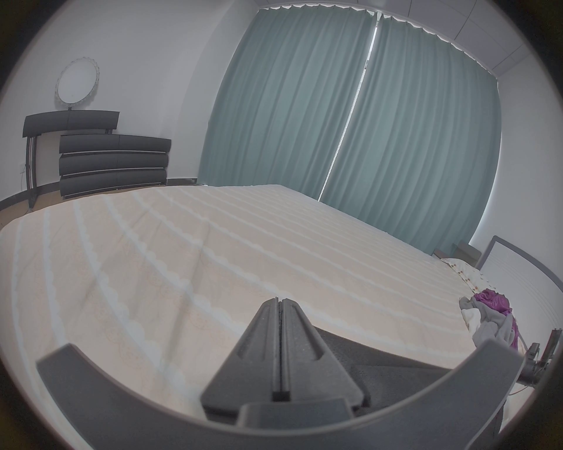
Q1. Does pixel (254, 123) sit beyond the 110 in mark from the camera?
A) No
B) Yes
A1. A

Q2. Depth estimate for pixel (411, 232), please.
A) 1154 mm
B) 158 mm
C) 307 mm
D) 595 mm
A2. A

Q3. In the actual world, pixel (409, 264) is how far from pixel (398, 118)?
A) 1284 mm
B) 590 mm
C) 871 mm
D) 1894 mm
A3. A

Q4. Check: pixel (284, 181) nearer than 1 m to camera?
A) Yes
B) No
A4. B

